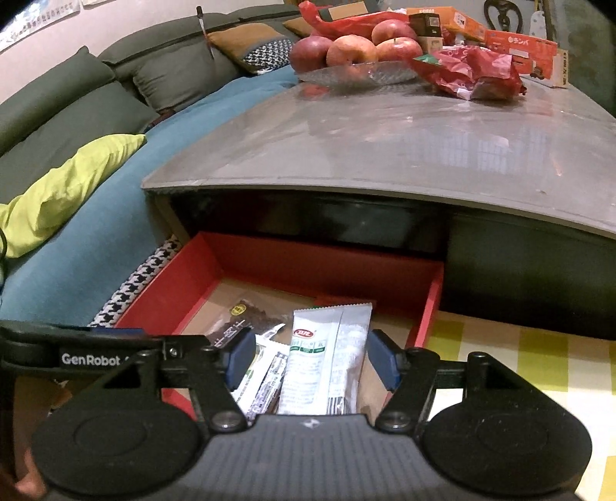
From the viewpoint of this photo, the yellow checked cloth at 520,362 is 19 centimeters away.
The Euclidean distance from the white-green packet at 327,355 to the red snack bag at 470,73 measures 38 centimeters.
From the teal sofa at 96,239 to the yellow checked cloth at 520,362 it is 47 centimeters.
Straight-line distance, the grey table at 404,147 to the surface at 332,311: 16 centimeters.
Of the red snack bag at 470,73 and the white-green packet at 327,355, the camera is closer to the white-green packet.
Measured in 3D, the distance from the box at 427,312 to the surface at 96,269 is 35 centimeters.
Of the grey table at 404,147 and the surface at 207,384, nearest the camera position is the surface at 207,384.
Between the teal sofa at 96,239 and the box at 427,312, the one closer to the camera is the box.
